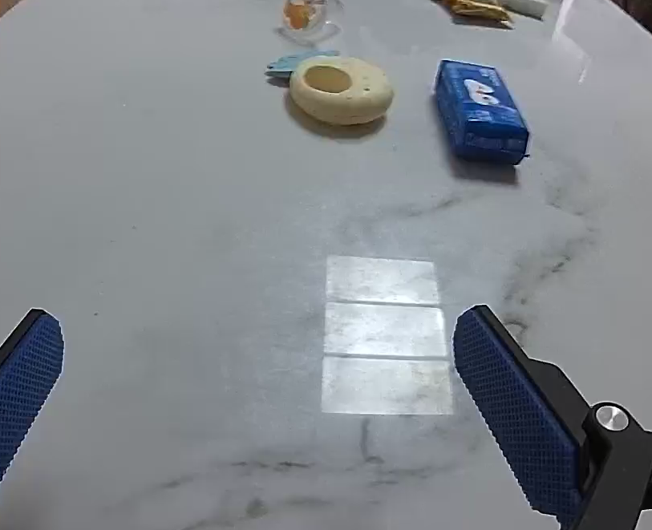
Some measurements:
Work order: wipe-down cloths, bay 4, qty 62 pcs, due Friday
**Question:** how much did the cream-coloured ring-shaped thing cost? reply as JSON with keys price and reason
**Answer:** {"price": null, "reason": "can't tell the price from a photo"}

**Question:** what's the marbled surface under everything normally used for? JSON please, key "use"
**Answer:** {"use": "putting things on or working at, like a table or countertop"}

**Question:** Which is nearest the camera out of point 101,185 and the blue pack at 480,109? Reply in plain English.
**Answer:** Between point 101,185 and the blue pack at 480,109, the one more in the foreground is point 101,185.

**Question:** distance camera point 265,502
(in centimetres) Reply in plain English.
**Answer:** Relative to the camera, point 265,502 sits at a depth of 14.1cm.

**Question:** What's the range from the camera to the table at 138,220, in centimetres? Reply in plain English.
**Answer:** The z-distance from the camera to the table at 138,220 is 20.7cm.

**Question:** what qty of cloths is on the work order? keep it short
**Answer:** 62 pcs

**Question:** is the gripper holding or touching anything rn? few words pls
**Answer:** No, nothing between the fingers

